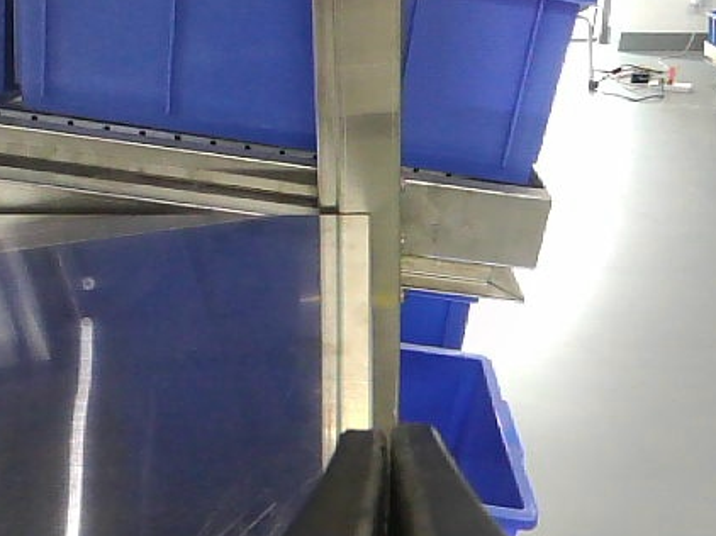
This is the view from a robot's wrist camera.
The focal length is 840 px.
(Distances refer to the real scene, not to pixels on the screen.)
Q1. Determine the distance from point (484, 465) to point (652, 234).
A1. Estimated: 1.723 m.

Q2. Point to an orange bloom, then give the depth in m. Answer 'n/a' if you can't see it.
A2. n/a

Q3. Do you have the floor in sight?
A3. Yes.

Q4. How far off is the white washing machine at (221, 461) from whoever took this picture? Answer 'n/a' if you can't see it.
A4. n/a

